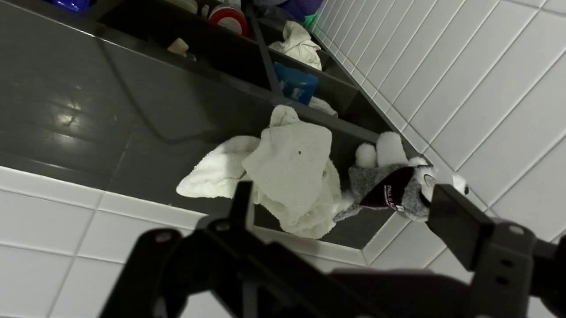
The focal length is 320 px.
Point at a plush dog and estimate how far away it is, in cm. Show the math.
Pixel: (394, 181)
Edges: (349, 176), (460, 176)
Apparent size = 460 − 349 = 111 px
Real size ≈ 14.3 cm
Distance = focal length × real size ÷ apparent size = 320 × 14.3 ÷ 111 = 41.2 cm
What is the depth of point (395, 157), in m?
0.441
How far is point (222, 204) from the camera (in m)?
0.489
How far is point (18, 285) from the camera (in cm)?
31.2
